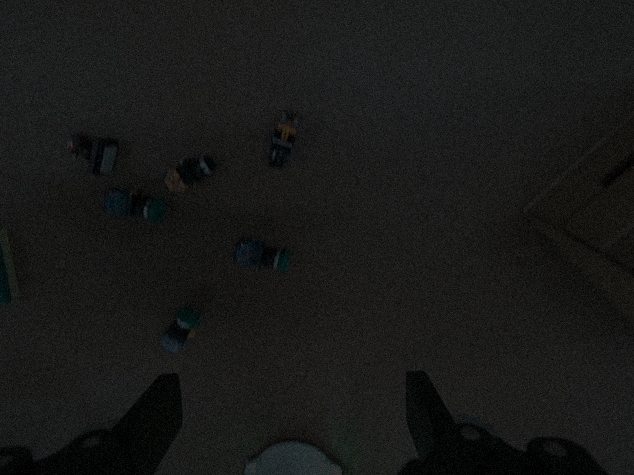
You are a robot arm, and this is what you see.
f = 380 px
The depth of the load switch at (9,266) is 0.61 meters.
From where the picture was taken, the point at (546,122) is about 0.52 meters away.
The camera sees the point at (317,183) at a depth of 0.56 meters.
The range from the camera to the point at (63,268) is 0.62 meters.
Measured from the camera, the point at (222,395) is 0.70 meters away.
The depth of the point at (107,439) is 0.10 meters.
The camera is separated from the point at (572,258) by 0.55 meters.
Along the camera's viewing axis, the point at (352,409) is 0.70 meters out.
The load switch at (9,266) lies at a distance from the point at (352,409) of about 0.62 meters.
